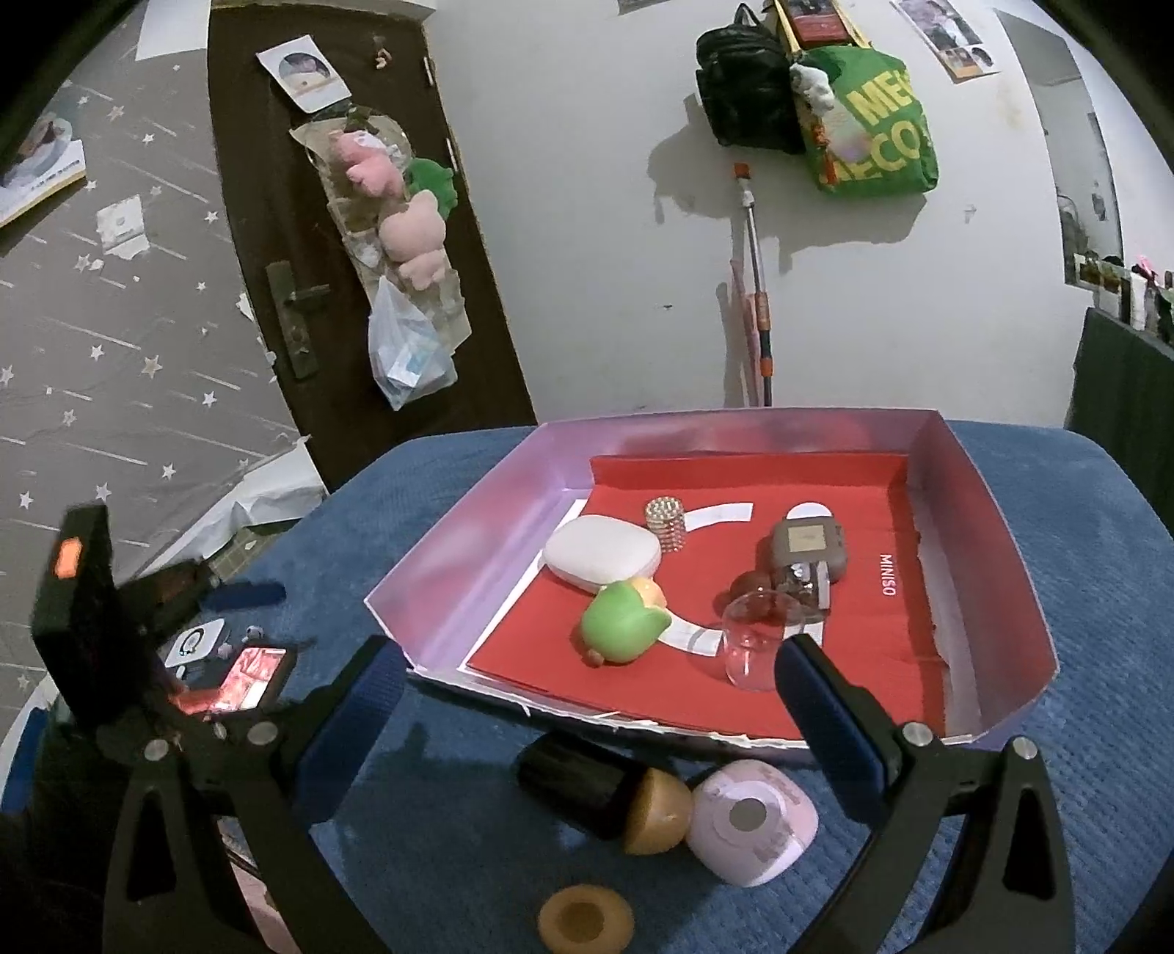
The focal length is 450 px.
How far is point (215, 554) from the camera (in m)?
0.558
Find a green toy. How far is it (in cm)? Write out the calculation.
Position in the image: (623, 624)
Edge pixels: (592, 601), (648, 647)
Size in pixels = sqrt((648 - 592)**2 + (647 - 601)**2) = 72 px
Physical size ~ 3.8 cm
Depth = focal length * physical size / size in pixels = 450 * 3.8 / 72 = 23.8 cm
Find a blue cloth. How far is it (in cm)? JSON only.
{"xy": [439, 844], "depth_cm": 16.0}
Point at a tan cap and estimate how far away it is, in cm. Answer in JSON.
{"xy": [660, 814], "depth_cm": 13.4}
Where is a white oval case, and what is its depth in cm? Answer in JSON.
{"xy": [602, 552], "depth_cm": 28.5}
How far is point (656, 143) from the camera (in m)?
0.872
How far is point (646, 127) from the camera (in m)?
0.850
